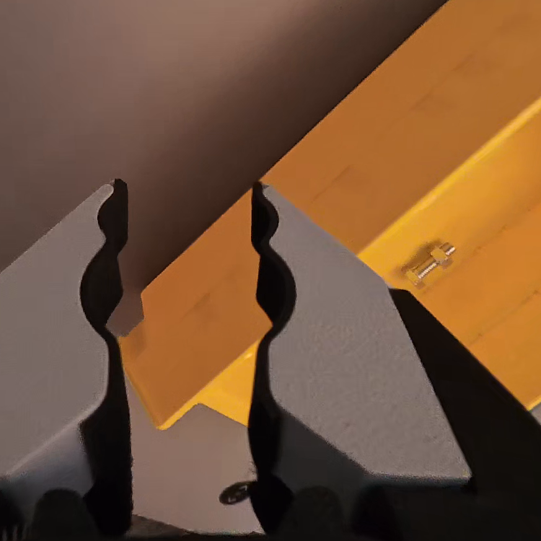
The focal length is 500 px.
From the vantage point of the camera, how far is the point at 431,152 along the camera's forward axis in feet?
0.69

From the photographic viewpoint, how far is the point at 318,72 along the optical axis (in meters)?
0.26

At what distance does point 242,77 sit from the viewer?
245 millimetres

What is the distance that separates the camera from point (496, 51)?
0.22 meters

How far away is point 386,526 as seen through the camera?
6.6 centimetres

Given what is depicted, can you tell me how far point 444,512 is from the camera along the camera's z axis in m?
0.07

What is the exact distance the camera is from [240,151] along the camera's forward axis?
0.888ft

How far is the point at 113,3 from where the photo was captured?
19.9 centimetres

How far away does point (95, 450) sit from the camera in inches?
2.78
